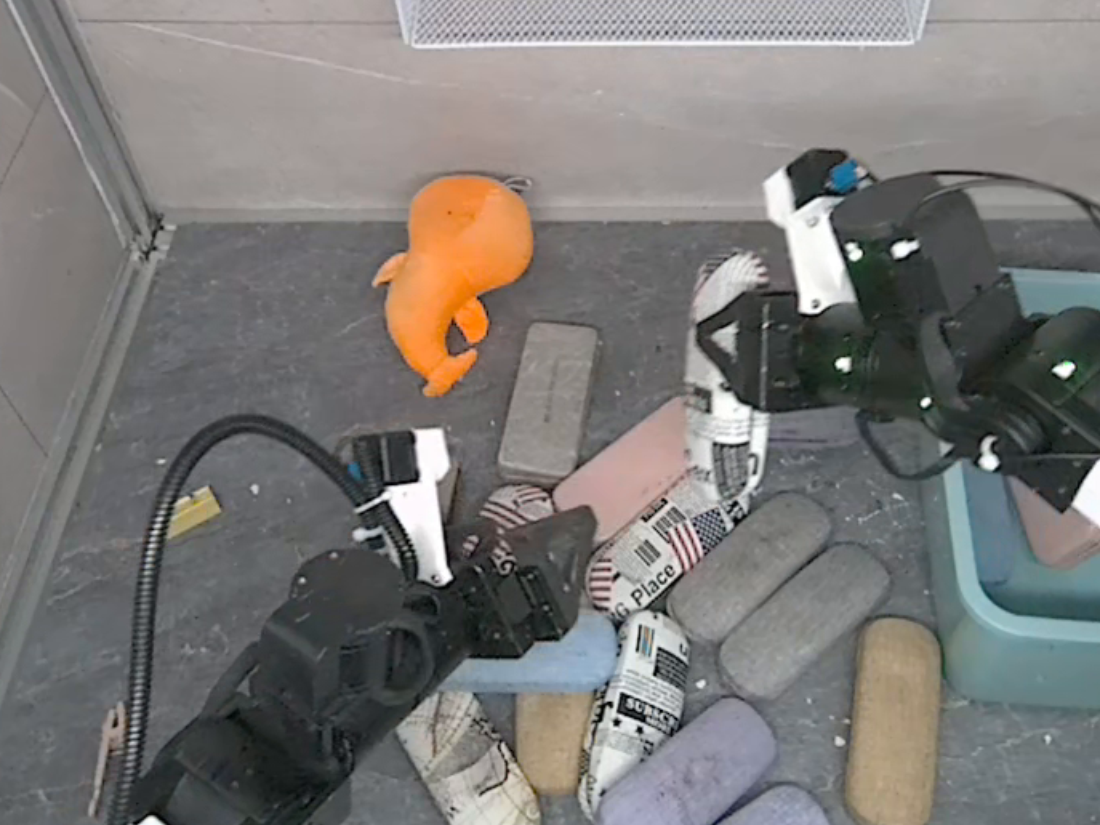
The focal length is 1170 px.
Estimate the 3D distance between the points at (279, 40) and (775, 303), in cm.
66.5
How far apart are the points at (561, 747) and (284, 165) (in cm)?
68.2
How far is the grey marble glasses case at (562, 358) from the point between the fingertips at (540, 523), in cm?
33.1
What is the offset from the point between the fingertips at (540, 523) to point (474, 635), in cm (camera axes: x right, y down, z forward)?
-3.0, 4.9, -9.2
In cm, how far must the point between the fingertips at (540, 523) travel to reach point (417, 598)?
12.1
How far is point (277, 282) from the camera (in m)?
1.180
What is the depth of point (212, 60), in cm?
111.9
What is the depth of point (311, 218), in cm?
123.8
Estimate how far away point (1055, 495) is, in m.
0.529
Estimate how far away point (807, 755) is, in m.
0.876
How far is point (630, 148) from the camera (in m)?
1.197
